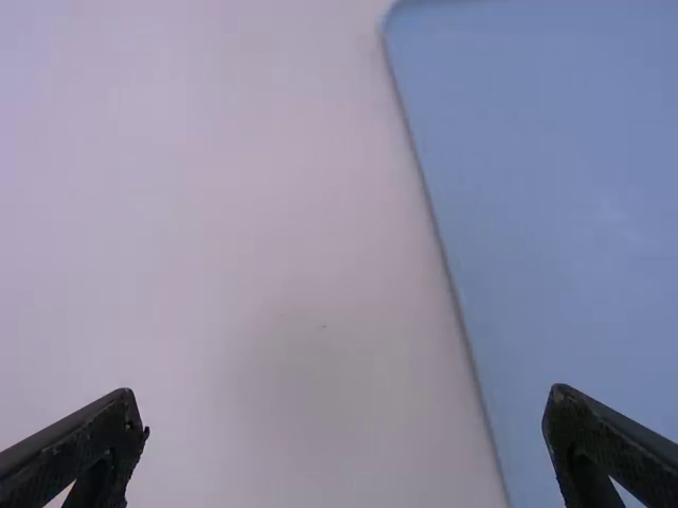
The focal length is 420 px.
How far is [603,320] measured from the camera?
0.277 metres

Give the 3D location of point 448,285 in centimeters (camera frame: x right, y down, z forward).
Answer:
(7.0, 1.7, 27.1)

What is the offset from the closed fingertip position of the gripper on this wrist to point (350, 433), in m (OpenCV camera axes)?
(0.005, 0.070, 0.154)

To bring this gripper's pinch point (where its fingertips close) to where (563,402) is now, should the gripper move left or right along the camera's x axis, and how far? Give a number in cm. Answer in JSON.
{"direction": "right", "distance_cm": 4.6}

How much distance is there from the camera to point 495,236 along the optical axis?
0.913 ft

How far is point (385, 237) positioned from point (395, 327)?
0.058 meters

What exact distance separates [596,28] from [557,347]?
0.246 meters

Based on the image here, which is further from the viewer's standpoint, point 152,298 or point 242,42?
point 242,42

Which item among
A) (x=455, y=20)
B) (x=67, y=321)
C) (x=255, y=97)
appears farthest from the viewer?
(x=455, y=20)

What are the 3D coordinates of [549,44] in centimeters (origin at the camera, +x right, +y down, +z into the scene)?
(15.7, -16.1, 30.8)

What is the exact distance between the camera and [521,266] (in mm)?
277

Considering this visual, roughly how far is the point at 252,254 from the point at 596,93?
27.8cm

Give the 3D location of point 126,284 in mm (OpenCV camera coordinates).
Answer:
(-128, 15, 248)

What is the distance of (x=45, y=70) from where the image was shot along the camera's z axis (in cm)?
26.3

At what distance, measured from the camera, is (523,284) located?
275mm

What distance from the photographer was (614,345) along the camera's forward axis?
10.79 inches

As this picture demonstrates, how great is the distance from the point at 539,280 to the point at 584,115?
0.130 meters

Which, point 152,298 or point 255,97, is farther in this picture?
point 255,97

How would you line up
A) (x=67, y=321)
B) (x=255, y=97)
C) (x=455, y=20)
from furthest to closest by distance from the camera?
(x=455, y=20) → (x=255, y=97) → (x=67, y=321)

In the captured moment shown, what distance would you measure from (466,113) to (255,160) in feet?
0.491

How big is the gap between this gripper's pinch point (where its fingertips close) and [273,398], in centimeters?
16.5

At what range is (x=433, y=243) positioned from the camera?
0.274 metres

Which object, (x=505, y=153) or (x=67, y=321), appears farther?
(x=505, y=153)

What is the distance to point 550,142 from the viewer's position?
0.966ft

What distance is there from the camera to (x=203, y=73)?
0.903 ft

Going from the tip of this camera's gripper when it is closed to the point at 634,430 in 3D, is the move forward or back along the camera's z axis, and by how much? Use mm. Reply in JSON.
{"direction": "back", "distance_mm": 25}

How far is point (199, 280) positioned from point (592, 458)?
0.222 metres
